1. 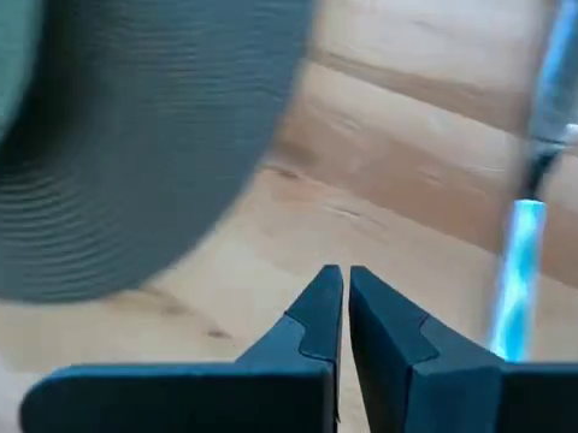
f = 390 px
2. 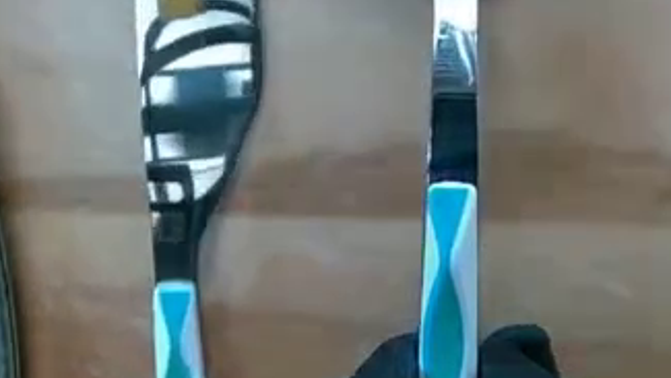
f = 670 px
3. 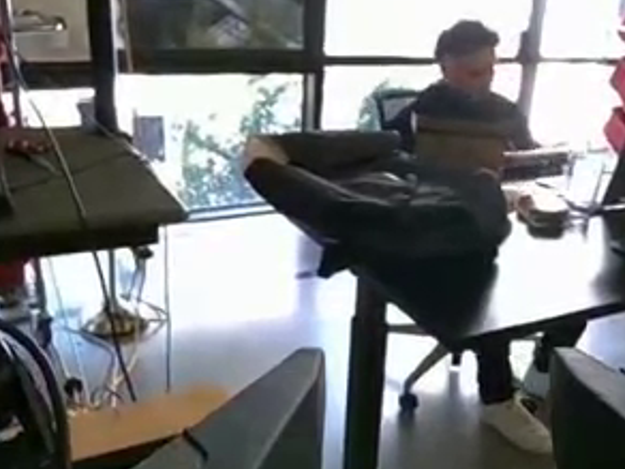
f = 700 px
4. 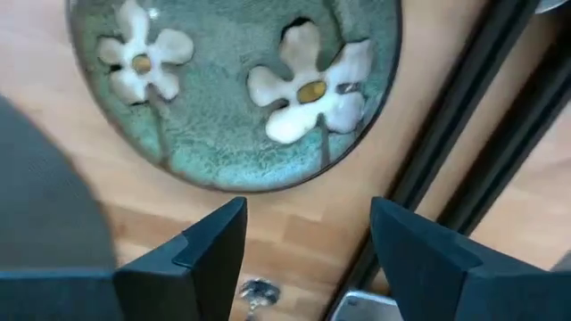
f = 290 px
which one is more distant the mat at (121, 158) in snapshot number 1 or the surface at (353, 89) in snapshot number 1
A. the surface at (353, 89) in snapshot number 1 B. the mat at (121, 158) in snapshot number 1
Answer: B
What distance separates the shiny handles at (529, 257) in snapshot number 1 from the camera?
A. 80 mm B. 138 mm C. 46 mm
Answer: B
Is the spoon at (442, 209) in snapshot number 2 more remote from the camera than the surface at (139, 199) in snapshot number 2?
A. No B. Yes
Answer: A
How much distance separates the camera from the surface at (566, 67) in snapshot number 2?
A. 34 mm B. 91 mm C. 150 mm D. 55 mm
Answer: B
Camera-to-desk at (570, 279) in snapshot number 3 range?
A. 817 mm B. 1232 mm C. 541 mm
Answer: B
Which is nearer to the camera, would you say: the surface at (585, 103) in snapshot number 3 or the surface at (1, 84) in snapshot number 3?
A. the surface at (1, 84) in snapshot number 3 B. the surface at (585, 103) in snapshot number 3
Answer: A
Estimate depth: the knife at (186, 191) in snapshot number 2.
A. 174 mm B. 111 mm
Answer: B
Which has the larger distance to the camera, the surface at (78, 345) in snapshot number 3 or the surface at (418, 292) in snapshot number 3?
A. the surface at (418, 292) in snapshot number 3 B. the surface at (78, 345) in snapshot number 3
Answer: B
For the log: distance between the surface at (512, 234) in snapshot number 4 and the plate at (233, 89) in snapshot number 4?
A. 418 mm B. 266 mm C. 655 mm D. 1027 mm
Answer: B
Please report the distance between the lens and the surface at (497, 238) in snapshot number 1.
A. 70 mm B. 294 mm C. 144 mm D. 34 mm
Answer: C
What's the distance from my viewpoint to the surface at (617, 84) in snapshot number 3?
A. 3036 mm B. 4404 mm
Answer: B
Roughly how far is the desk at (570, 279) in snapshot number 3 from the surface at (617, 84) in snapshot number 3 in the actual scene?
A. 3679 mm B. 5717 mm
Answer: A
